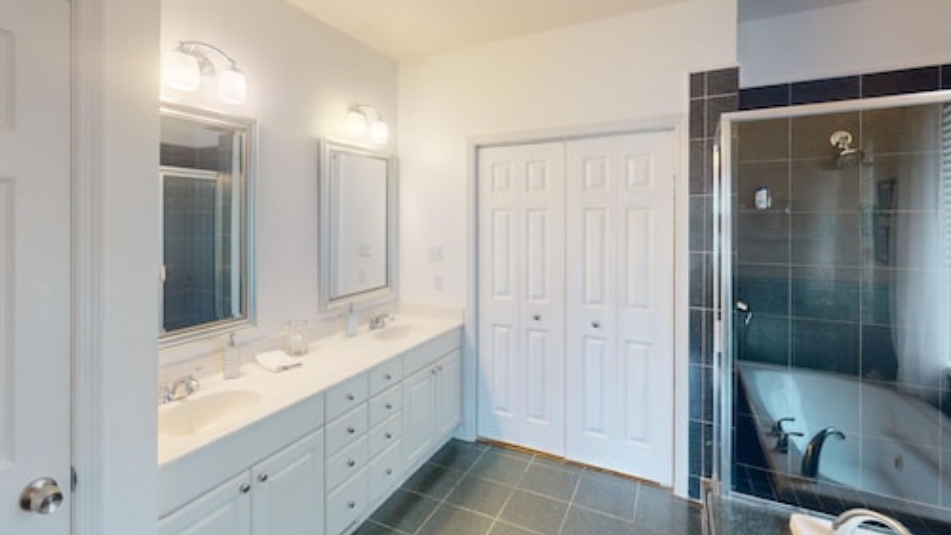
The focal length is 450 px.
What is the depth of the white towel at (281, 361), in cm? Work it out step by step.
Edges: (258, 365), (299, 357)
True span: about 19.2 cm
Span in pixels = sqrt((299 - 258)^2 + (365 - 357)^2) = 42 px
Depth = focal length * true span / span in pixels = 450 * 19.2 / 42 = 205.7 cm
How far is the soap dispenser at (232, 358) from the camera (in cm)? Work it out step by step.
Edges: (230, 332), (232, 379)
True span: about 20.0 cm
Span in pixels = sqrt((232 - 230)^2 + (379 - 332)^2) = 47 px
Depth = focal length * true span / span in pixels = 450 * 20.0 / 47 = 191.5 cm
